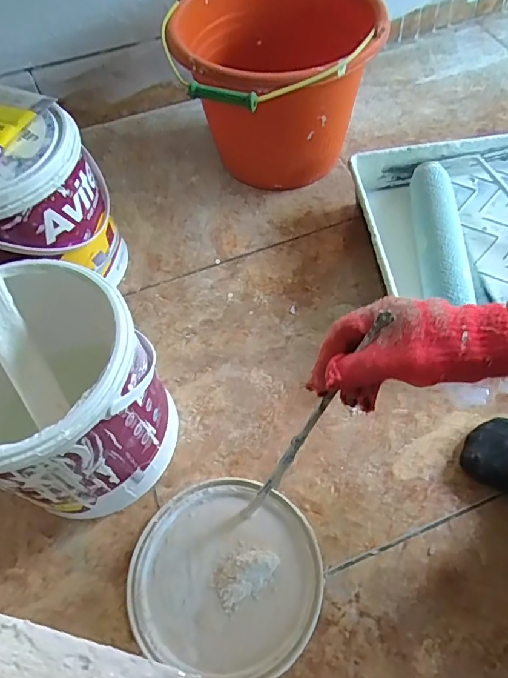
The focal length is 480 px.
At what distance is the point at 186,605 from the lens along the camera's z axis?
0.445 m

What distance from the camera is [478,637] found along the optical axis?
1.350ft

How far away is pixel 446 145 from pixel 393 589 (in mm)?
549

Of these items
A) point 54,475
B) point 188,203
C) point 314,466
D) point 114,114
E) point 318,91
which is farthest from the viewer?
point 114,114

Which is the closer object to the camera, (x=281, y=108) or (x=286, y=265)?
(x=281, y=108)

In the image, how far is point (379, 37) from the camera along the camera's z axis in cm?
56.1

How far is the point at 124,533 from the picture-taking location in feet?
1.596

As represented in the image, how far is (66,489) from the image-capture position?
416 millimetres

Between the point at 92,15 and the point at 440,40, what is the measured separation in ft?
2.028

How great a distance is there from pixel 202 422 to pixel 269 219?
12.44 inches

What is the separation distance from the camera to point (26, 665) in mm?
277

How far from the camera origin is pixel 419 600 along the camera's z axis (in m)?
0.432

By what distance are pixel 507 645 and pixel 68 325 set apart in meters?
0.492

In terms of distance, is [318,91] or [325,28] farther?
[325,28]

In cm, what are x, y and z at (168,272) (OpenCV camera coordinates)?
(-11.4, -8.9, 65.8)

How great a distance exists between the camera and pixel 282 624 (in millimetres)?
422

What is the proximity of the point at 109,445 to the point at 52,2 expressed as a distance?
2.083ft

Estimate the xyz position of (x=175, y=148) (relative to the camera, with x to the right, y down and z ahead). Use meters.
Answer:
(-0.127, -0.309, 0.797)

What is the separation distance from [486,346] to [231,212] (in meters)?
0.465

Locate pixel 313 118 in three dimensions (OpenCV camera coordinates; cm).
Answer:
(7.7, -28.0, 61.5)

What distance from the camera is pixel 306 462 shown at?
50.7cm

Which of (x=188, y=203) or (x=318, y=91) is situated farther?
(x=188, y=203)

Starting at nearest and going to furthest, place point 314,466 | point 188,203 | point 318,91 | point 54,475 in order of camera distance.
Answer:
point 54,475
point 314,466
point 318,91
point 188,203
